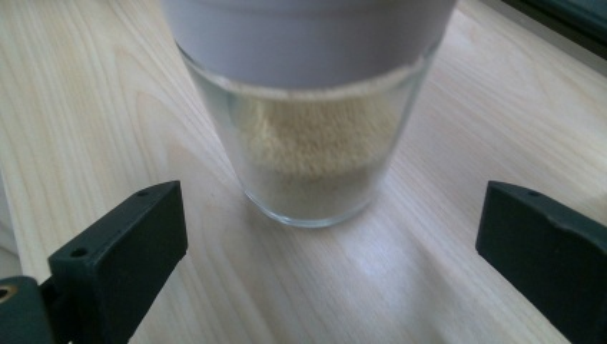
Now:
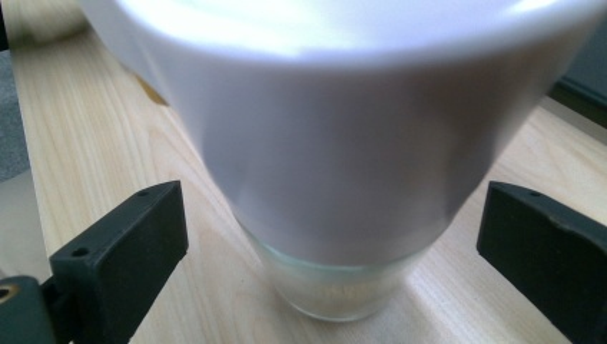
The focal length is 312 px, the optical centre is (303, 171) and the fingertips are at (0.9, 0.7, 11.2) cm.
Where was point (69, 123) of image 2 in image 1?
[26, 43]
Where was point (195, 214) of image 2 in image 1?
[164, 133]
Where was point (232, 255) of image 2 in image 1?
[203, 171]
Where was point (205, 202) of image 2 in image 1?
[175, 121]
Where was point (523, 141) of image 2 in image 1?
[510, 64]
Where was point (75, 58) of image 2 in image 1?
out of view
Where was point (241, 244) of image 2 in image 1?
[212, 160]
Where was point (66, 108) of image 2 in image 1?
[22, 27]
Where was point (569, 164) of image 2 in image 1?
[556, 87]
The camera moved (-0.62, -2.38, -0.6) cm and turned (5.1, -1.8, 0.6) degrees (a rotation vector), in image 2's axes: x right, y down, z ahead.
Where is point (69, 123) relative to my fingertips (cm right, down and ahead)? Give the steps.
Match in image 1: (26, 43)
Lens distortion: small
Corrected for the turn = (26, 43) rotated by (-5.1, 1.8, -0.6) degrees = (50, 80)
Disparity in y = 80 - 123 = -43 px
Pixels from centre = 80 - 171 = -91 px
Depth = (focal length × move down - pixels from centre × move ahead) / disparity = (312 × (-2.38) - (-91) × (-0.6)) / (-43) = (-742.56 - 54.6) / (-43) = -797.16 / (-43) = 18.5 cm
Right of the camera ≈ -14.0 cm
Down from the camera ≈ -2.9 cm
From the fingertips = (right, down, depth) - fingertips = (-14.0, -2.9, 18.5) - (0.9, 0.7, 11.2) = (-14.9, -3.6, 7.3) cm
Between the fingers? no
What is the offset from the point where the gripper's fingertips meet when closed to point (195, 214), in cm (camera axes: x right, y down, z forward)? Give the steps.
Match in image 1: (164, 133)
Lens distortion: small
Corrected for the turn = (164, 133) rotated by (-5.1, 1.8, -0.6) degrees = (176, 163)
Disparity in y = 163 - 214 = -51 px
Pixels from centre = 163 - 171 = -8 px
Depth = (focal length × move down - pixels from centre × move ahead) / disparity = (312 × (-2.38) - (-8) × (-0.6)) / (-51) = (-742.56 - 4.8) / (-51) = -747.36 / (-51) = 14.7 cm
Right of the camera = (x - centre x) × depth / focal length = (195 - 303) × 14.7 / 312 = -5.1 cm
Down from the camera = (y - centre y) × depth / focal length = (214 - 171) × 14.7 / 312 = 2.0 cm
From the fingertips = (right, down, depth) - fingertips = (-5.1, 2.0, 14.7) - (0.9, 0.7, 11.2) = (-6.0, 1.3, 3.5) cm
Between the fingers? no
